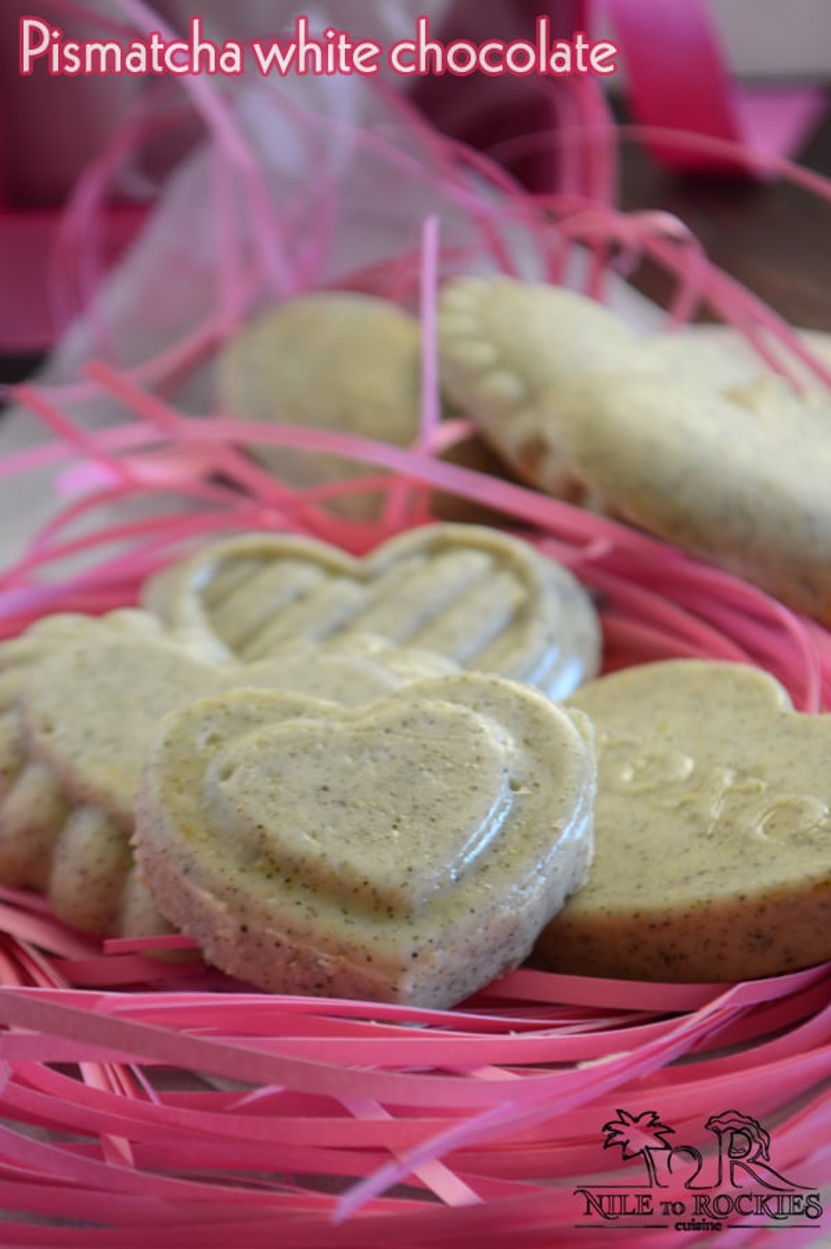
**Work out how long the heart-shaped cookie at (367, 835) is.
1. 4 cm
2. 2 cm**
1. 4 cm

